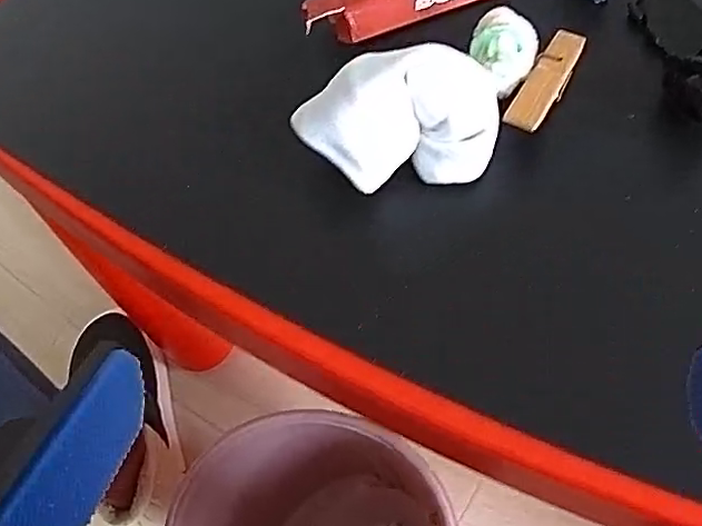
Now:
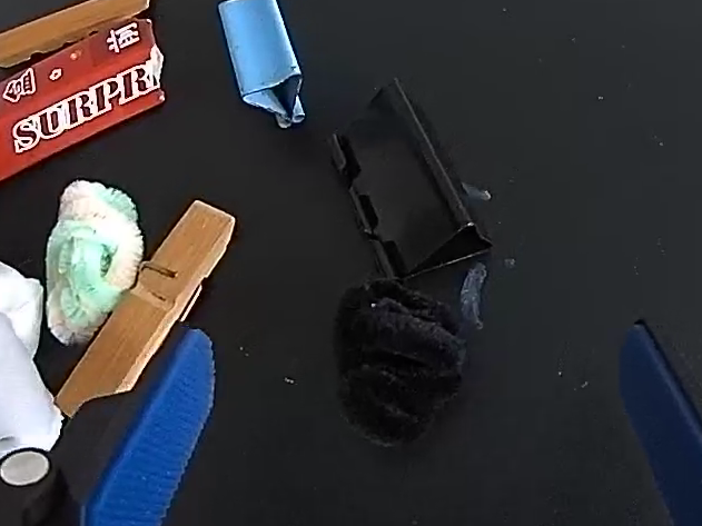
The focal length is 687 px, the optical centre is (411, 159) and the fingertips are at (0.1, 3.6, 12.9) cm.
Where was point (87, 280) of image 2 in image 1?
[510, 58]
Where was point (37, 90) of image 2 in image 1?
out of view
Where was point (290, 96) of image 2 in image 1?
out of view
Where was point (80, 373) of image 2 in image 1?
[515, 106]
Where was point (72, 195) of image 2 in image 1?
[492, 15]
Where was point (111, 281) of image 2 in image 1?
[522, 62]
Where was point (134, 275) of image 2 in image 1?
[534, 60]
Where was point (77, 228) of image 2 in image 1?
[500, 30]
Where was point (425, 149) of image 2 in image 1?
[693, 0]
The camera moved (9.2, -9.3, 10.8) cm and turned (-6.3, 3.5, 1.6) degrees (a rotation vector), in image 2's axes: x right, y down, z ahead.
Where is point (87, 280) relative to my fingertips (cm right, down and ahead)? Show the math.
In image 1: (510, 58)
Lens distortion: too large to triangulate
Depth by eye ~ 13.9 cm
Right of the camera ~ -7.2 cm
Down from the camera ~ 2.7 cm
From the fingertips = (right, down, depth) - fingertips = (-7.2, 2.7, 13.9) - (0.1, 3.6, 12.9) = (-7.3, -0.9, 1.0) cm
If I closed now, would that point be between the fingertips? no
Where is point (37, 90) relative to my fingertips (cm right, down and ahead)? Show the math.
In image 1: out of view, so can't triangulate
Depth by eye ~ 16.8 cm
Right of the camera ~ -10.3 cm
Down from the camera ~ -1.9 cm
From the fingertips = (right, down, depth) - fingertips = (-10.3, -1.9, 16.8) - (0.1, 3.6, 12.9) = (-10.4, -5.5, 3.9) cm
If I closed now, would that point be between the fingertips? no
